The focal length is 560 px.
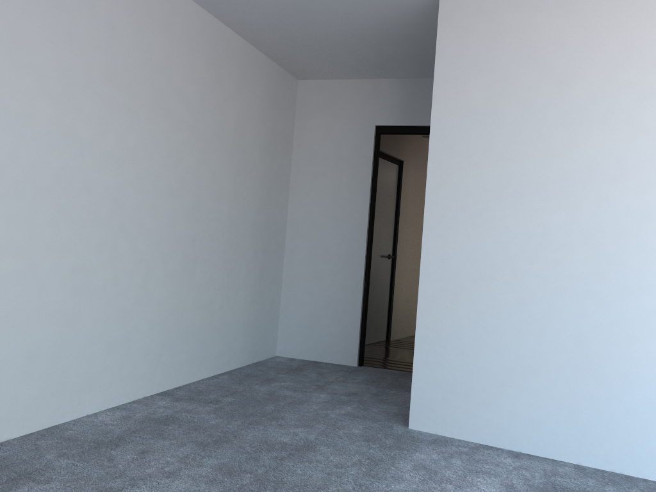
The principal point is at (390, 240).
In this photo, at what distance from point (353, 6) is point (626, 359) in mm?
2578

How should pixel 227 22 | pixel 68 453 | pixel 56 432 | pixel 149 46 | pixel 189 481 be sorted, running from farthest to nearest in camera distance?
pixel 227 22 → pixel 149 46 → pixel 56 432 → pixel 68 453 → pixel 189 481

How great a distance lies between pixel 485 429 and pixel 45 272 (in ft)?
7.64

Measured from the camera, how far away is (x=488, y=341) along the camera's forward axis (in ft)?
9.90

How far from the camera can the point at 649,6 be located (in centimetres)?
278

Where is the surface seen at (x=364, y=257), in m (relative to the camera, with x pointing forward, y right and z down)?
(4.87, -0.22, 0.15)

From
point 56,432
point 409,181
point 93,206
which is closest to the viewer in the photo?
point 56,432

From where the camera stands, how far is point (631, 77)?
279 cm

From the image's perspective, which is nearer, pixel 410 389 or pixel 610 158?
pixel 610 158

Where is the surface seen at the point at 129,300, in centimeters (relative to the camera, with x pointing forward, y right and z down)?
(323, -150, 34)

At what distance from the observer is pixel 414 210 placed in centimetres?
694

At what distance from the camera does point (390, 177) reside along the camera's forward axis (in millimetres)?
6378

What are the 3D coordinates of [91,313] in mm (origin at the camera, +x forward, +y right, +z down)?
(2973, -1573, 386)

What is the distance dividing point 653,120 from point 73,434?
10.4ft

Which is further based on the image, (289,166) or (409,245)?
(409,245)

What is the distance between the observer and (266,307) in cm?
482

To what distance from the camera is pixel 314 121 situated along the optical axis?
5.06 m

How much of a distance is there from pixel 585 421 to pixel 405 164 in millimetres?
4296

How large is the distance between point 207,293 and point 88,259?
3.66 ft

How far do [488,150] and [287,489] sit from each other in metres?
1.95

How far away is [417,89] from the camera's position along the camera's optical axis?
4.81 meters

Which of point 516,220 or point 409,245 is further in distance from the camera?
point 409,245

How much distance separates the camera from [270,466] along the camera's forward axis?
2.47m
